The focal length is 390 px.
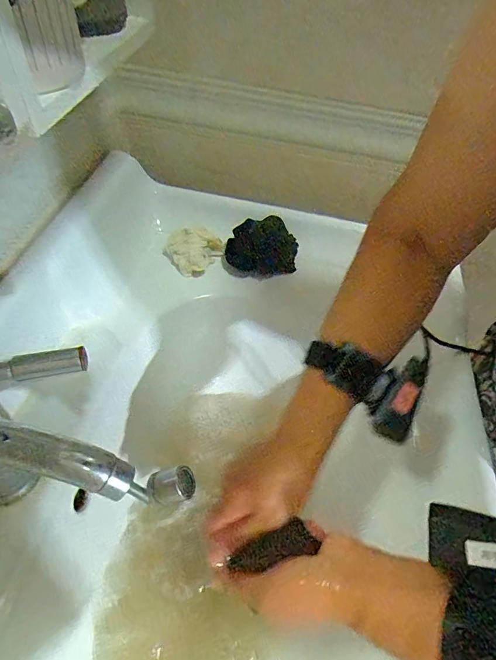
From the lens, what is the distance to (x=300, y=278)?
0.532 meters

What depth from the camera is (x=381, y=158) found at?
541mm

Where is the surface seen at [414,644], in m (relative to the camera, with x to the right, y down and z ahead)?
(0.096, 0.180, 0.225)

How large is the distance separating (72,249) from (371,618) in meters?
0.437

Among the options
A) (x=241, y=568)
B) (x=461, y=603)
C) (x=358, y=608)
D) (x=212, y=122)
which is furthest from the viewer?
(x=212, y=122)

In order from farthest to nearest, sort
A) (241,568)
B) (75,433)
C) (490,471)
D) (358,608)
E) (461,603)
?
(75,433), (490,471), (241,568), (358,608), (461,603)

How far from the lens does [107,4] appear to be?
305 mm

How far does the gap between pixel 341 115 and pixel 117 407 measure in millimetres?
449

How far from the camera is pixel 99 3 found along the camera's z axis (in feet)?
0.962

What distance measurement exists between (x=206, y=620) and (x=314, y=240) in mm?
454

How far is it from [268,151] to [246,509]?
47.2 centimetres

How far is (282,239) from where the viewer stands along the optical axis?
1.758 feet

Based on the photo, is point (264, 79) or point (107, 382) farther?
point (264, 79)

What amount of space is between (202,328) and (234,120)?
290mm

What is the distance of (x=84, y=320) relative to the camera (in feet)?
1.419

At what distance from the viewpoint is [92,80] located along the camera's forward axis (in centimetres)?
27.8

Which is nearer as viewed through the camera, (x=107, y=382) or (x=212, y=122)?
(x=107, y=382)

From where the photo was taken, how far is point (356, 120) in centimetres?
50.1

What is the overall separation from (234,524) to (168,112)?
527mm

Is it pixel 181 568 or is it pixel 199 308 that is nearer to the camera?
pixel 181 568

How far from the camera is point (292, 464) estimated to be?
0.313m

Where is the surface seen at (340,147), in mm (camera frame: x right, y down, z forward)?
(125, -247, 530)

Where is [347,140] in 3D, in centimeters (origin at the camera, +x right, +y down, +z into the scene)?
(13.2, -25.2, 52.2)
